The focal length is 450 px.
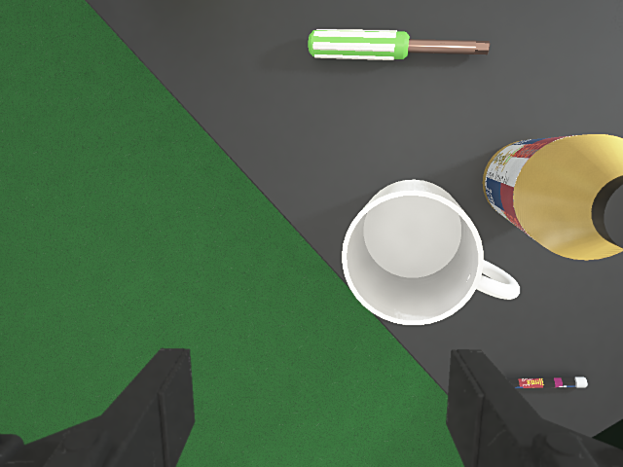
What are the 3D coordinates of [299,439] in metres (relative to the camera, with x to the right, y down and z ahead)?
(-0.040, 0.676, 1.487)

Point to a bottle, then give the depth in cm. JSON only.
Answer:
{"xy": [562, 193], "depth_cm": 20.7}

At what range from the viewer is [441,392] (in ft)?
4.438

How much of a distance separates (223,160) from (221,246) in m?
0.270

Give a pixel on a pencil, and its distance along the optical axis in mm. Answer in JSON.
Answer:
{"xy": [549, 382], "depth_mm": 376}

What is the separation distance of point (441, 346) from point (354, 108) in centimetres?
21.9

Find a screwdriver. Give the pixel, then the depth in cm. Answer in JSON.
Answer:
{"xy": [384, 45], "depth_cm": 34.5}

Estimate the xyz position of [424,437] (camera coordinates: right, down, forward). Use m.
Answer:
(0.348, 0.626, 1.390)

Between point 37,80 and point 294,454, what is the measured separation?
4.866ft

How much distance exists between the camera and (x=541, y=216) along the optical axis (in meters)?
0.222

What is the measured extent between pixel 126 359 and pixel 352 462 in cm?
84.5

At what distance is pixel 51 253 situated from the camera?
1.571 metres

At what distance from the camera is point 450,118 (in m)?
0.363

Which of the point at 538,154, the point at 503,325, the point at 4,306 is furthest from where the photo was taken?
the point at 4,306

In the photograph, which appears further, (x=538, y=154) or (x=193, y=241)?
(x=193, y=241)

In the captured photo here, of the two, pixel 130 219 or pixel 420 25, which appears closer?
pixel 420 25

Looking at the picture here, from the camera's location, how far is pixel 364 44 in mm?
348

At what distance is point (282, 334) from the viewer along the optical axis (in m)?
1.433

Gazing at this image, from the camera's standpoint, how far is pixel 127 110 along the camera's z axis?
1413 millimetres

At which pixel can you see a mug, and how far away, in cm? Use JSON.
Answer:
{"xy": [418, 256], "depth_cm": 38.5}

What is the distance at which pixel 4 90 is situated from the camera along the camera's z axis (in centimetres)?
149.7
